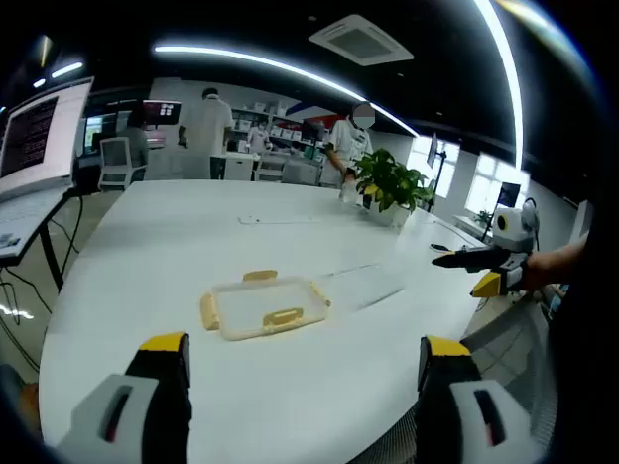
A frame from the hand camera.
### If I drew a straight line from the white table located at column 189, row 233 to point column 263, row 338, how long would it be, in cm?
about 34.3 centimeters

### How far into the scene is the white table located at column 189, row 233, counting from the camera, in cm?
about 45.9 centimeters

### What's the camera's distance to point column 263, row 338, in cm?
about 25.1 centimeters

### depth of point column 238, row 184
Give it in cm.
about 103.0 centimeters

### distance camera point column 214, row 295
Give it in cm.
about 29.7 centimeters

### For this image, is the camera closer to point column 151, row 211 or not, when compared with point column 373, row 196?
yes

